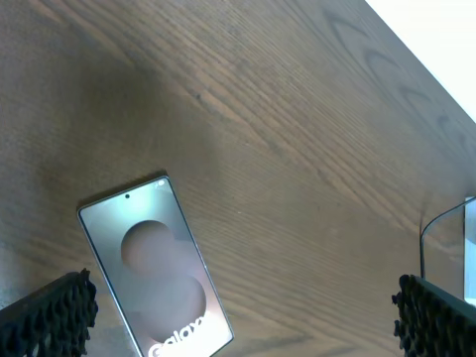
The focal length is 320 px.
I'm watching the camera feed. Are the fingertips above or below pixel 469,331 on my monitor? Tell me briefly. The fingertips appear above pixel 469,331 in the photo.
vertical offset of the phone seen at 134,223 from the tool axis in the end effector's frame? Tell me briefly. Move the gripper 75 mm down.
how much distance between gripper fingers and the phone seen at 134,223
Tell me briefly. Distance is 190 mm.
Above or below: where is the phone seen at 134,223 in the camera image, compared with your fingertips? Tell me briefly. The phone seen at 134,223 appears above the fingertips in the camera image.
